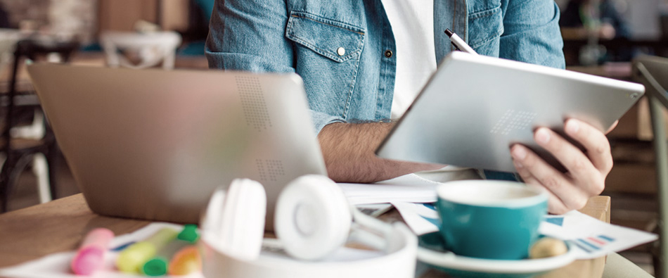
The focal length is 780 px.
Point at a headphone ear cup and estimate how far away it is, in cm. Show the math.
Location: (312, 217)
Edges: (309, 260), (316, 175)
Size in pixels = √((316 - 309)² + (260 - 175)²) = 85 px
Physical size ≈ 7.3 cm
Depth = focal length × physical size / size in pixels = 780 × 7.3 / 85 = 67.0 cm
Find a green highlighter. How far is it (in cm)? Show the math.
Location: (144, 250)
Edges: (118, 268), (176, 230)
Size in pixels = √((176 - 118)² + (268 - 230)²) = 69 px
Physical size ≈ 6.7 cm
Depth = focal length × physical size / size in pixels = 780 × 6.7 / 69 = 75.7 cm
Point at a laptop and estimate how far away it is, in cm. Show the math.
Location: (175, 135)
Edges: (53, 129), (318, 146)
Size in pixels = √((318 - 53)² + (146 - 129)²) = 266 px
Physical size ≈ 29.6 cm
Depth = focal length × physical size / size in pixels = 780 × 29.6 / 266 = 86.8 cm
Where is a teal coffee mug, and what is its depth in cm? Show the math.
Location: (490, 218)
Edges: (439, 214), (541, 219)
Size in pixels = √((541 - 439)² + (219 - 214)²) = 102 px
Physical size ≈ 9.5 cm
Depth = focal length × physical size / size in pixels = 780 × 9.5 / 102 = 72.6 cm
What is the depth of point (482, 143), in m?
0.99
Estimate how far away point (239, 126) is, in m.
0.83
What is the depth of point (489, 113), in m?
0.92
